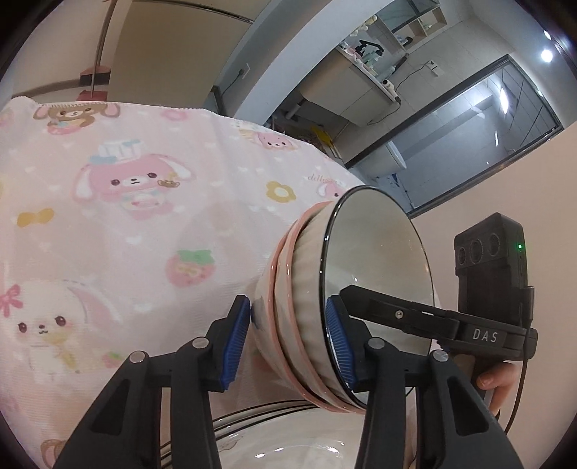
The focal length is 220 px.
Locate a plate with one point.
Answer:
(289, 437)

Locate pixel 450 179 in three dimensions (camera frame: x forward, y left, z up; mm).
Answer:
(2542, -2416, 956)

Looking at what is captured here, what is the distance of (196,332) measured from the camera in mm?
117

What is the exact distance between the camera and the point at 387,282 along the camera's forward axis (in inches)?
6.10

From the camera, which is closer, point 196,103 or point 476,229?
point 476,229

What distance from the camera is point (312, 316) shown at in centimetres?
7.4

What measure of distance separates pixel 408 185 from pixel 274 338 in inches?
145.01

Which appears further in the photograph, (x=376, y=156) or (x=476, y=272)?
(x=376, y=156)

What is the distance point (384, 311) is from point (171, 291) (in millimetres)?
129

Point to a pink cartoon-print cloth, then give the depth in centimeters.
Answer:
(144,224), 12.1 centimeters

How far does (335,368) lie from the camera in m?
0.066

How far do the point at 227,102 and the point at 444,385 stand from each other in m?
1.566

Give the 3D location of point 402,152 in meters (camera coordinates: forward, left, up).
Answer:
(2.868, -1.750, 1.394)

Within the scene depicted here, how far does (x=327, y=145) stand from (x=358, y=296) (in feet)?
6.900

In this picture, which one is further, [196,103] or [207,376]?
[196,103]

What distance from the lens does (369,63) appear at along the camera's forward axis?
1.280m

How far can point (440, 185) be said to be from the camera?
8.829ft

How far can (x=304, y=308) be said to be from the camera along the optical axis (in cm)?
7.7

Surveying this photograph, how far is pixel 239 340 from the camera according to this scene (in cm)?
8.7
